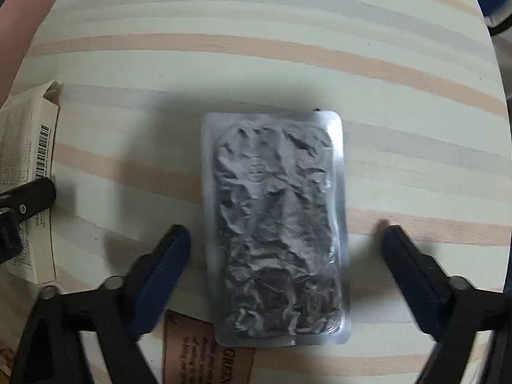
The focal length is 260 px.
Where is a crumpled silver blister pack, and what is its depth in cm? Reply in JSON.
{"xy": [277, 229], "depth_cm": 9.6}
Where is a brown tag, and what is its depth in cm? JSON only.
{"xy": [203, 361], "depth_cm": 9.5}
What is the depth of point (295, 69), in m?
0.12
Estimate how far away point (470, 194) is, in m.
0.11
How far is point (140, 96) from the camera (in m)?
0.12
